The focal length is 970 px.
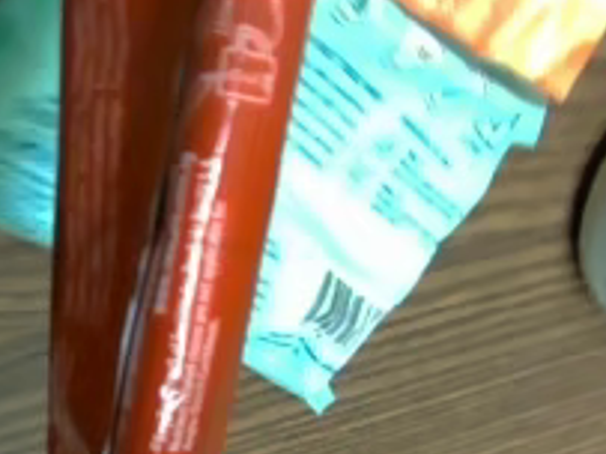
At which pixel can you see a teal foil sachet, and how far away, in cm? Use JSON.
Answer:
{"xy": [371, 138], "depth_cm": 18.3}

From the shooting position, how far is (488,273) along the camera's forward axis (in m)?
0.252

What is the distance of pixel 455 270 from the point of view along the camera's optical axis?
0.806 ft

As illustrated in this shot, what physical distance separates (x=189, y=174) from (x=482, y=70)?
0.119 metres

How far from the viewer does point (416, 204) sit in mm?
197

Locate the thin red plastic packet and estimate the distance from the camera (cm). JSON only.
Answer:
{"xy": [162, 231], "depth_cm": 8.2}

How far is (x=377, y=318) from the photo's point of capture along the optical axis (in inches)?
8.10

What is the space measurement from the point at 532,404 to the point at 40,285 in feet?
0.499

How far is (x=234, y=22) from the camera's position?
8.0 centimetres

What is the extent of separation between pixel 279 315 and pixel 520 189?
8.7 cm

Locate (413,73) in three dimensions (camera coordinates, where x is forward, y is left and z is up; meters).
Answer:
(0.181, -0.018, 0.027)

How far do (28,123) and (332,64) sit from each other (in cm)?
5.5

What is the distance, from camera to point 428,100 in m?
0.186

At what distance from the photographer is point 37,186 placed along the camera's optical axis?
0.491 ft

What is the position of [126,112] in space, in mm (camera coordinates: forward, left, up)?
(85, 16, 10)

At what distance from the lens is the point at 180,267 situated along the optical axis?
0.081 m
